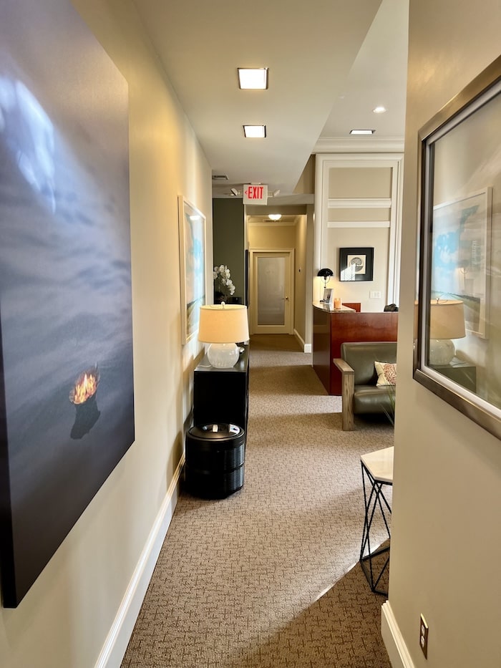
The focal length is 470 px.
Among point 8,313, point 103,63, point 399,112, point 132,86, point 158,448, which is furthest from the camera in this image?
point 399,112

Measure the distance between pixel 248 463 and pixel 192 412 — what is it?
59 cm

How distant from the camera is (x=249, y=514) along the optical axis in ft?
9.50

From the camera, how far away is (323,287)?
7344 millimetres

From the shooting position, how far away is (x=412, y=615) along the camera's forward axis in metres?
1.56

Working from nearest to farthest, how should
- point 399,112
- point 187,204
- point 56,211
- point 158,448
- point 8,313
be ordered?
point 8,313 < point 56,211 < point 158,448 < point 187,204 < point 399,112

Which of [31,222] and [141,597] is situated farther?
[141,597]

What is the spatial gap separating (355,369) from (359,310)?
2715 mm

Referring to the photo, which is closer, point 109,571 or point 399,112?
point 109,571

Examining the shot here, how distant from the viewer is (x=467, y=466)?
3.76 feet

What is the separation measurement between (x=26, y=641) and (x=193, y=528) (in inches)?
68.7

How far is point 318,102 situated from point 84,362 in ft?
8.09

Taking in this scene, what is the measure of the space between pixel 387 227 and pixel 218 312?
188 inches

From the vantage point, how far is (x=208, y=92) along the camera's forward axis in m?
2.87

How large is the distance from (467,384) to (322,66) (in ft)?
6.81

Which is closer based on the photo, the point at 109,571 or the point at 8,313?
the point at 8,313

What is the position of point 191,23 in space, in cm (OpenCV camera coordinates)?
(-26, -136, 207)

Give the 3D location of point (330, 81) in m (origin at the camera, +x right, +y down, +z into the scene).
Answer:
(0.45, -1.43, 2.67)

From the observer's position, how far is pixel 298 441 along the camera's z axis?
164 inches

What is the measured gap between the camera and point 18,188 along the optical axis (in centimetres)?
94

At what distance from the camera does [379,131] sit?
639 cm

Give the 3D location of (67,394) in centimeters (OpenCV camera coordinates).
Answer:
(-46, 15, 119)

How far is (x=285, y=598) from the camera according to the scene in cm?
213
